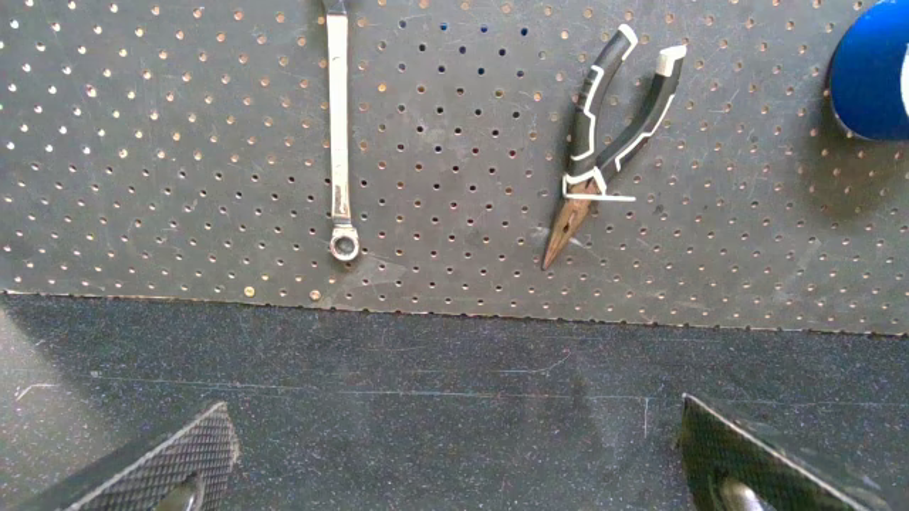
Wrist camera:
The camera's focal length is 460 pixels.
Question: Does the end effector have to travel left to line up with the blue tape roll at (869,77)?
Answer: No

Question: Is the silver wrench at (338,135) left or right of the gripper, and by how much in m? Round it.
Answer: Maybe 0.09 meters left.

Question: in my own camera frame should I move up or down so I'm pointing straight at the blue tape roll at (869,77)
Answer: Shift up, then it points at the blue tape roll at (869,77).

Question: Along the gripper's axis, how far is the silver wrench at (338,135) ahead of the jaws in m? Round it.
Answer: 0.24 meters from the fingertips.

